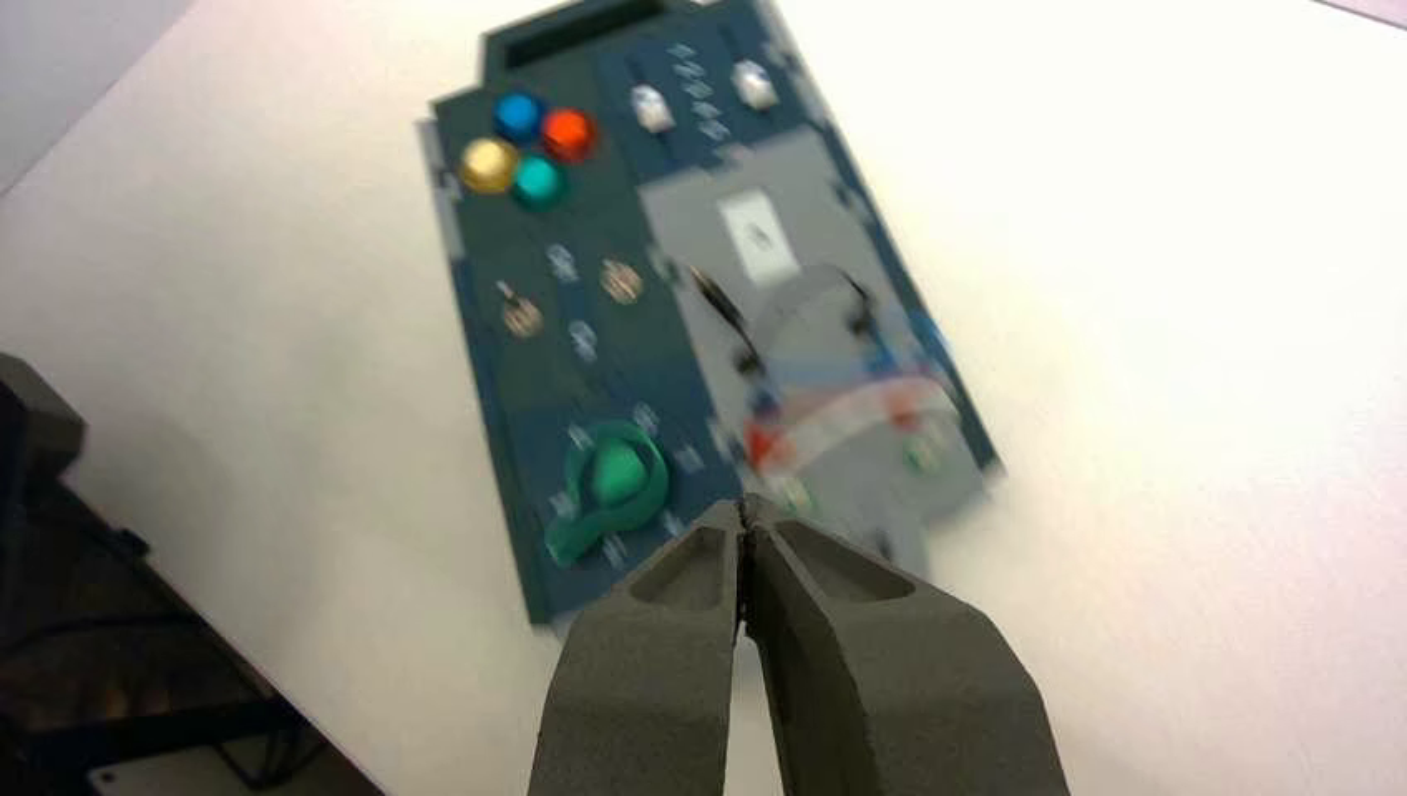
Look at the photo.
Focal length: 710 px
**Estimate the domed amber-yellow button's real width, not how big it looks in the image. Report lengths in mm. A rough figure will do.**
31

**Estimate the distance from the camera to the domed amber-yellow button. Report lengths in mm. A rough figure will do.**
387

